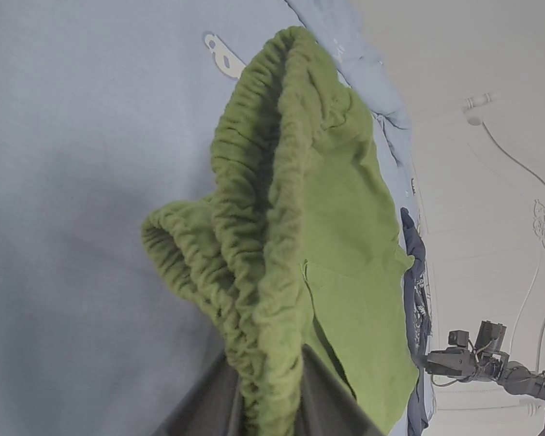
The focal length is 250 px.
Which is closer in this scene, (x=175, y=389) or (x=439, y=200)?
(x=175, y=389)

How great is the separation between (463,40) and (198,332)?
2.00m

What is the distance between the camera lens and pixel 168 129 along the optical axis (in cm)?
11.4

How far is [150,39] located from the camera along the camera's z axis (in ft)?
0.36

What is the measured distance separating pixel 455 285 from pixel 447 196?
0.40 metres

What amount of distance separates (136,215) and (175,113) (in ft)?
0.20

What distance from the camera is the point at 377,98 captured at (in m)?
0.61

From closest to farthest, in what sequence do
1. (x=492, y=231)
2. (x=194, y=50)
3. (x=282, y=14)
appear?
(x=194, y=50)
(x=282, y=14)
(x=492, y=231)

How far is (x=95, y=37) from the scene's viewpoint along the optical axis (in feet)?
0.28

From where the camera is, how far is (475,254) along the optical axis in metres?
0.85

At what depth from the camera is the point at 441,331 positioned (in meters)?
0.85

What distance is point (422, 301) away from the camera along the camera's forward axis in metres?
0.69

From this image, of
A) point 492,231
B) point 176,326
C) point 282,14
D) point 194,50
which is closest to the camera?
point 176,326

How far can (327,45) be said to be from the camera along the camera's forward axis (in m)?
0.41

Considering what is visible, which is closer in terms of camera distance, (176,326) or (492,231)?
(176,326)

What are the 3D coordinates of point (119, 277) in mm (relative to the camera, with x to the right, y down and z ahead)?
(-57, 22, 83)

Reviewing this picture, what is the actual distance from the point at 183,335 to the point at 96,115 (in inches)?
3.95

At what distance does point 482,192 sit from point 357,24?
34.22 inches

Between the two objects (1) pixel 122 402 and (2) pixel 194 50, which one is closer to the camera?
(1) pixel 122 402

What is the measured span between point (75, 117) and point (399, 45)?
1.81m

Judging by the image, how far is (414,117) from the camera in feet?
4.00

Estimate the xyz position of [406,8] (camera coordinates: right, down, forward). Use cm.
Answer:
(75.8, -116.8, 104.3)

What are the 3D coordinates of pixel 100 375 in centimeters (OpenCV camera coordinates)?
(-6.0, 5.6, 6.8)
